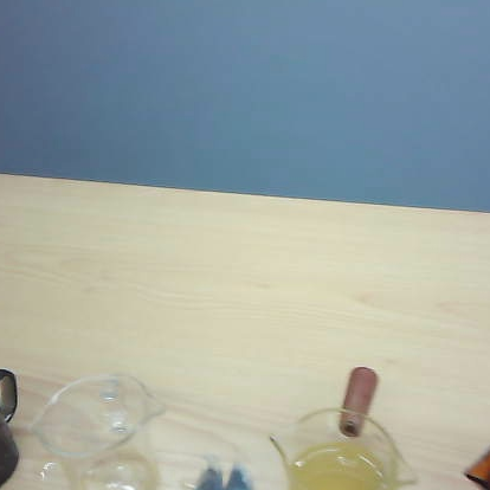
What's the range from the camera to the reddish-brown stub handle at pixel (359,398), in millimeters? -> about 324mm
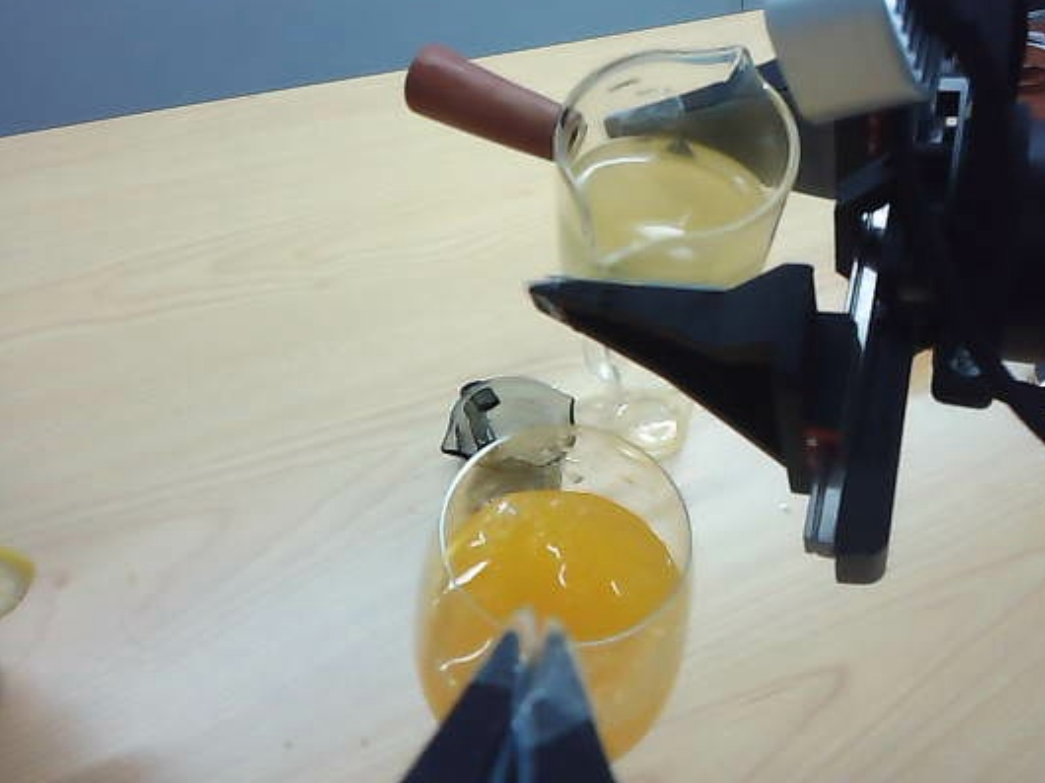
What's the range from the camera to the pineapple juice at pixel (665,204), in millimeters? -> about 216mm
